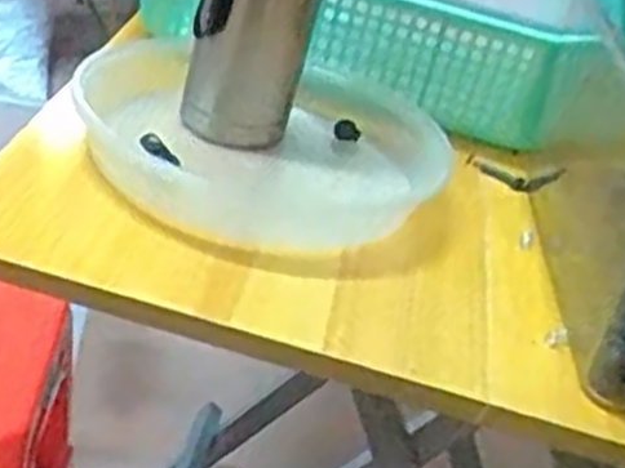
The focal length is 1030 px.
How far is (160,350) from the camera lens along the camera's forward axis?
1248 mm

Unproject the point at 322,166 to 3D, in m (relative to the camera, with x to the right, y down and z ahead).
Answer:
(0.006, -0.045, 0.703)

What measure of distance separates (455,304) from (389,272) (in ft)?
0.133

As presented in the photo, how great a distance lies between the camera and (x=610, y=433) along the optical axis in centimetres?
51.9

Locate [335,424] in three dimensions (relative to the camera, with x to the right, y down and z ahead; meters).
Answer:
(0.023, 0.198, 1.074)

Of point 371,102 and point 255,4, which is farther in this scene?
point 371,102

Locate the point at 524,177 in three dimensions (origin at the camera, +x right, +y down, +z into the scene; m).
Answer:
(0.144, -0.039, 0.736)

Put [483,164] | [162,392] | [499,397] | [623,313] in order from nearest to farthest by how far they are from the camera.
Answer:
[499,397] < [623,313] < [483,164] < [162,392]

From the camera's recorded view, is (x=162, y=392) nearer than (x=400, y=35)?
No

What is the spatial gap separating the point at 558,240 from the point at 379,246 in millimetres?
122

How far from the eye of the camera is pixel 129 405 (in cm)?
122.7

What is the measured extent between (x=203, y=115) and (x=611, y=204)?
27.3 cm

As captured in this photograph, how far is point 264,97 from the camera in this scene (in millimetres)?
707

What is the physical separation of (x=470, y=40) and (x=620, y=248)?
0.658 ft

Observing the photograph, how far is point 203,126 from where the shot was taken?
2.218ft

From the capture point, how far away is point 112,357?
50.17 inches

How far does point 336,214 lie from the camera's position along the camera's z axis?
25.35 inches

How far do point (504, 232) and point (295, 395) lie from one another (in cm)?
50.7

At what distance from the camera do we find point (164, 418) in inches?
47.28

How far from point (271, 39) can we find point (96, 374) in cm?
68.8

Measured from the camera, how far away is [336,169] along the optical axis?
69.5 centimetres

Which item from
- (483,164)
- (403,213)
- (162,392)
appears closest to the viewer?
(403,213)

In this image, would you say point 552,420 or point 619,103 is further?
point 619,103
